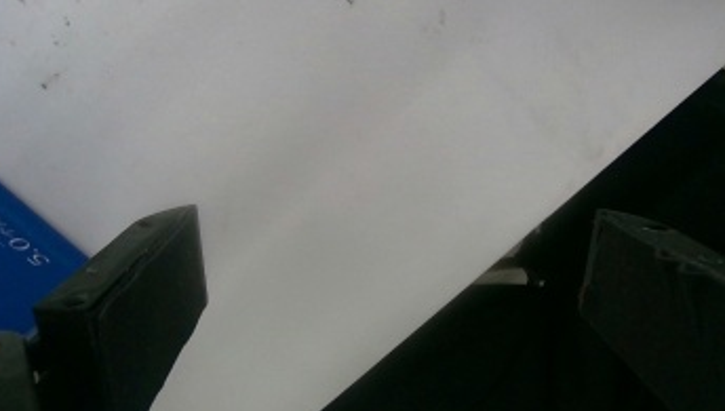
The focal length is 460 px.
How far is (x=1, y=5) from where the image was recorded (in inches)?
7.93

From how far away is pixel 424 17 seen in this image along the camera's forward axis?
22.3 cm

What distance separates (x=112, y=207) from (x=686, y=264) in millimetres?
235

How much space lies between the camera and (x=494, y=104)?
0.235 metres

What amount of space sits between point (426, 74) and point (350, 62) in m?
0.038

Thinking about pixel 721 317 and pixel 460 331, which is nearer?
pixel 721 317

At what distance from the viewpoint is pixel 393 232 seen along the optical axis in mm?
244

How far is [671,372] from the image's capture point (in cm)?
7.5

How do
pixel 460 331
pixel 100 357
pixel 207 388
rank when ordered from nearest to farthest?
pixel 100 357 → pixel 207 388 → pixel 460 331

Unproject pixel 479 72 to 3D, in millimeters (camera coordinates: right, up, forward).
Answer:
(59, 67, 231)

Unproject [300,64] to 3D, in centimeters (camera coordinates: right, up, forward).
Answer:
(-3.1, 6.9, 22.1)

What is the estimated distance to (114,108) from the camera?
0.711 ft

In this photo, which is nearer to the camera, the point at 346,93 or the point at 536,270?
the point at 346,93

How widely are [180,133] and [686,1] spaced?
26.3cm

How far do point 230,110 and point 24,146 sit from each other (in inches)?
4.03

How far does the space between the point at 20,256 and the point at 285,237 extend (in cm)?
11.8

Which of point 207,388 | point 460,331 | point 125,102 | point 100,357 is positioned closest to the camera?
point 100,357

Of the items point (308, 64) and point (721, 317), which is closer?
point (721, 317)

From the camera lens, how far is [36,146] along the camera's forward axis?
0.711ft

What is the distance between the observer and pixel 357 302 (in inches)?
9.87

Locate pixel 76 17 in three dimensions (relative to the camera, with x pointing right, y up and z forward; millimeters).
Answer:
(-134, 88, 206)

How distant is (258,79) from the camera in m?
0.221

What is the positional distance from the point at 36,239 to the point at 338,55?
166 mm
